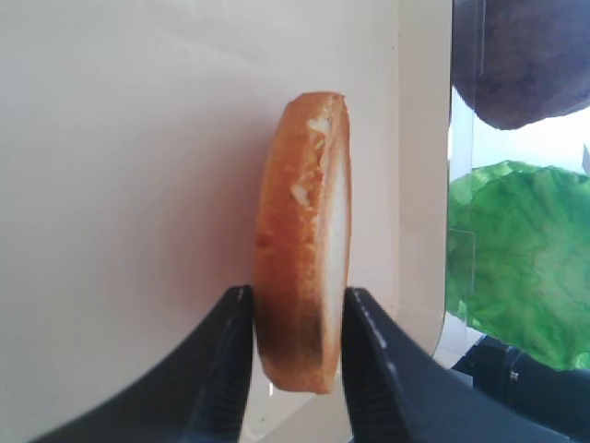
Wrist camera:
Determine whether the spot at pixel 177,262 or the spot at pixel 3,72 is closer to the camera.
Looks like the spot at pixel 3,72.
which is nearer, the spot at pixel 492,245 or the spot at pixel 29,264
The spot at pixel 29,264 is in front.
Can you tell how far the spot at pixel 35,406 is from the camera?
I'd say 0.12 m.
